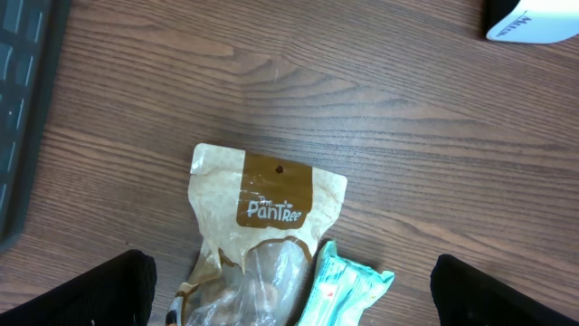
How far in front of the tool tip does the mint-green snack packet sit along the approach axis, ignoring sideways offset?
The forward distance from the fingertips along the approach axis to the mint-green snack packet is 126 mm.
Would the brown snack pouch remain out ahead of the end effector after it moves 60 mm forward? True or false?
true
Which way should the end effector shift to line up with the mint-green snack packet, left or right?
Compared with the jaws, the mint-green snack packet is off to the right.
